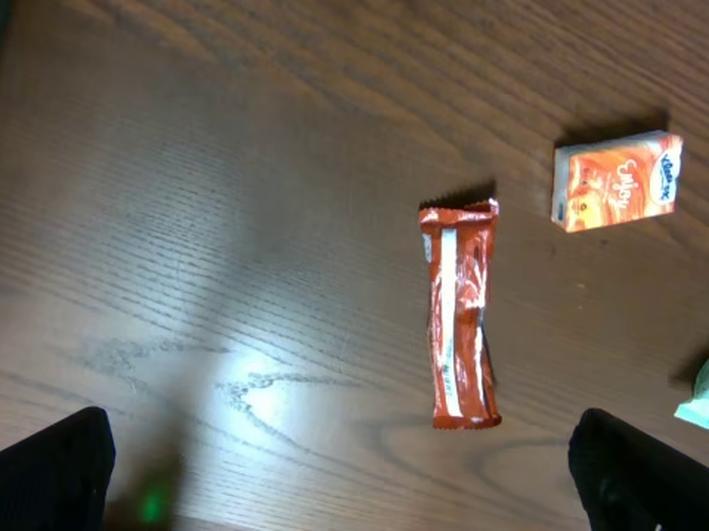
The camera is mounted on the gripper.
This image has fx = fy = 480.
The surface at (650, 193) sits 30.7cm from the camera.
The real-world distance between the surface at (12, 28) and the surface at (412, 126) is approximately 23.6cm.
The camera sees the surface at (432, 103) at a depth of 30.3cm.
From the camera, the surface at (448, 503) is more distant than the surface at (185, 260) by 10.6cm.
